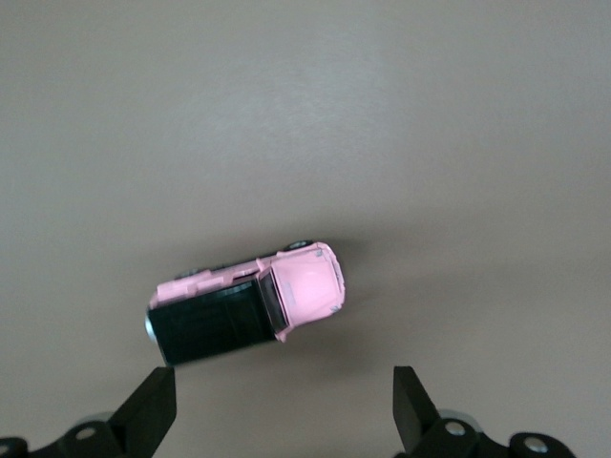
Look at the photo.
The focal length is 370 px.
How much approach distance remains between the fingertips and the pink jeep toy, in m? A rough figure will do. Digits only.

0.06

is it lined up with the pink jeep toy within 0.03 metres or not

Nope

